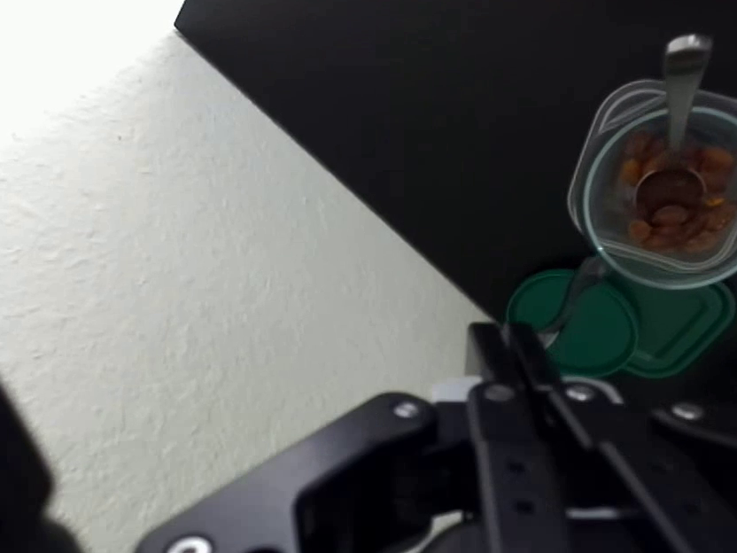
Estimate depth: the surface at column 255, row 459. 29.8 cm
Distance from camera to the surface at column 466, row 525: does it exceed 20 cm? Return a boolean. false
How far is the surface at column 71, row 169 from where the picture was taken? 32.3 cm
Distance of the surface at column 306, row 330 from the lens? 36.0 cm
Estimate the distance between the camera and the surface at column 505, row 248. 44.0 cm
